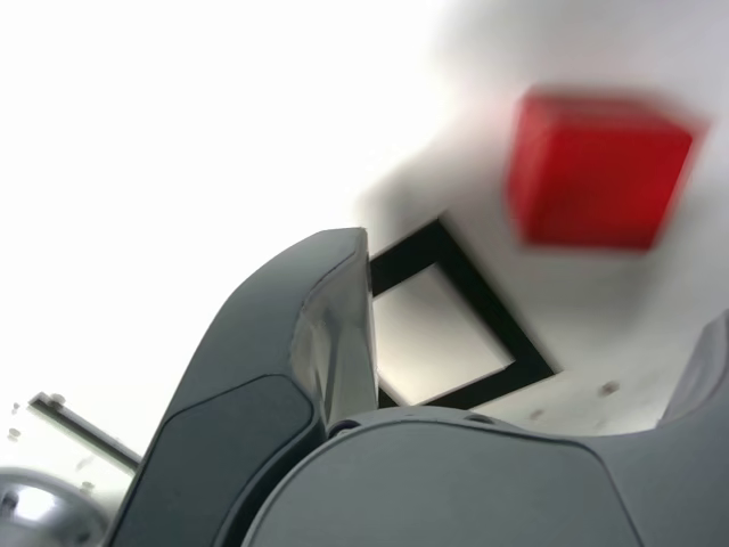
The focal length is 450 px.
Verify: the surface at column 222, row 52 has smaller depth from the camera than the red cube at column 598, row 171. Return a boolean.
False

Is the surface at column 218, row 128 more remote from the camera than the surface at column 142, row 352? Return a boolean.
False

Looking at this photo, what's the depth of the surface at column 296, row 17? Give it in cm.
About 14.7 cm

